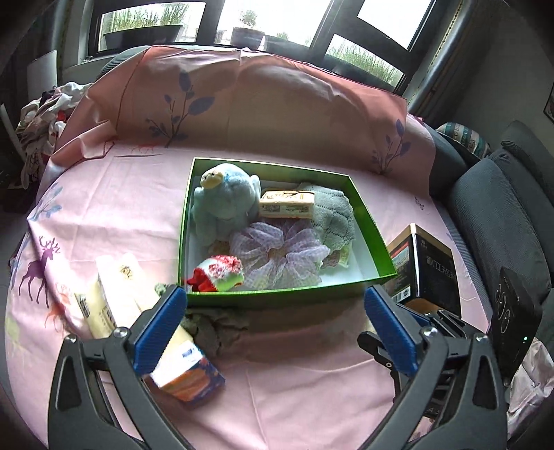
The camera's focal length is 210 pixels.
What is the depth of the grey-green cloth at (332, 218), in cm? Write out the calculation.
Real span ≈ 10.6 cm
Opposite edges: (318, 185), (345, 246)
Span in pixels = sqrt((345 - 318)^2 + (246 - 185)^2) = 67 px
Distance = focal length * real span / span in pixels = 210 * 10.6 / 67 = 33.2 cm
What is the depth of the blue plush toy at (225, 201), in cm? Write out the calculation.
Real span ≈ 8.1 cm
Opposite edges: (213, 167), (236, 230)
Span in pixels = sqrt((236 - 213)^2 + (230 - 167)^2) = 67 px
Distance = focal length * real span / span in pixels = 210 * 8.1 / 67 = 25.4 cm
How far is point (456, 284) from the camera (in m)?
0.248
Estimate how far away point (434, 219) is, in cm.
56.2
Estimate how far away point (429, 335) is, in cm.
6.1
